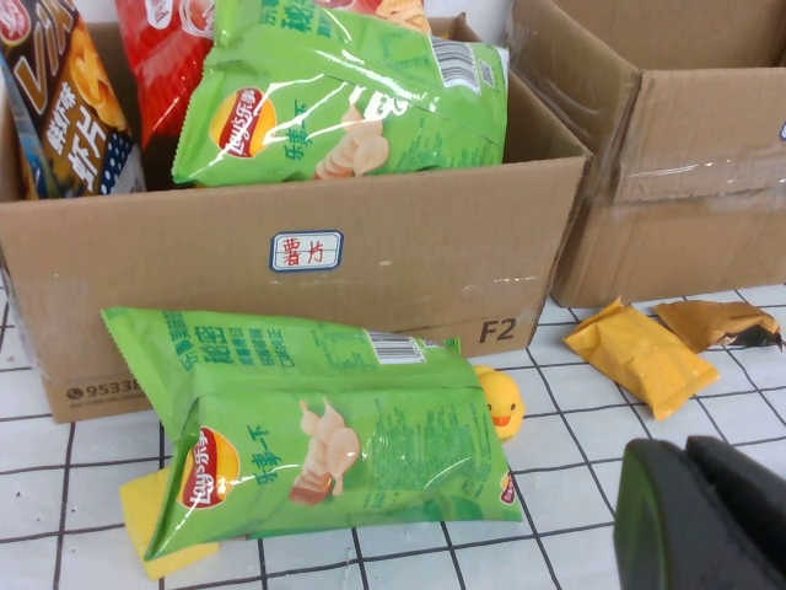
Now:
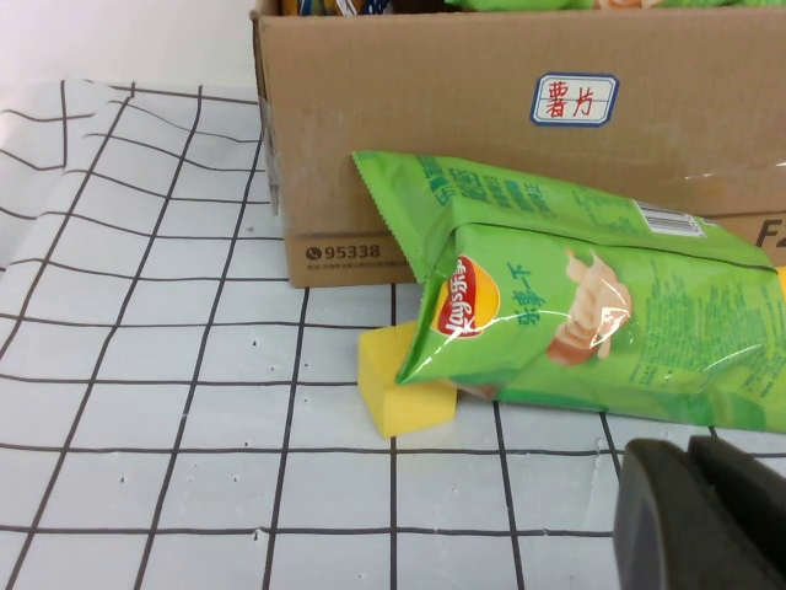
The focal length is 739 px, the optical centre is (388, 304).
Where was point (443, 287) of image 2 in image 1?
[189, 456]
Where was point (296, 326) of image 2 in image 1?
[62, 469]
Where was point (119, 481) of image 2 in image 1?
out of view
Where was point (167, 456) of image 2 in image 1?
out of view
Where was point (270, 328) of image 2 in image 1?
[35, 475]
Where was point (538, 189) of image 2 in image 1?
[280, 335]
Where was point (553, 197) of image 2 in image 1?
[294, 340]
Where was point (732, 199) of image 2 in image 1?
[454, 311]
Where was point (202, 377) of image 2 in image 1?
out of view
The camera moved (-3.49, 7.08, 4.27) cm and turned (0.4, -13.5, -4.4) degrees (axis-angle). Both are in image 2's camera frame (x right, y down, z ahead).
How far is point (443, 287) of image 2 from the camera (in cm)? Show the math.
Same point in image 1: (189, 456)
Lens distortion: small
Corrected for the turn = (189, 456) rotated by (-0.4, 13.5, 4.4) degrees = (357, 447)
Parallax in y = 447 - 287 = 160 px
Pixels from centre = 447 - 304 = 143 px
Depth = (focal length * move down - pixels from centre * move ahead) / parallax = (739 * 7.08 - 143 * 4.27) / 160 = (5232.12 - 610.61) / 160 = 4621.51 / 160 = 28.9 cm
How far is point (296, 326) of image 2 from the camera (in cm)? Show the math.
Same point in image 1: (62, 469)
Lens distortion: small
Corrected for the turn = (62, 469) rotated by (-0.4, 13.5, 4.4) degrees = (242, 445)
Parallax in y = 445 - 326 = 119 px
Pixels from centre = 445 - 304 = 141 px
Depth = (focal length * move down - pixels from centre * move ahead) / parallax = (739 * 7.08 - 141 * 4.27) / 119 = (5232.12 - 602.07) / 119 = 4630.05 / 119 = 38.9 cm
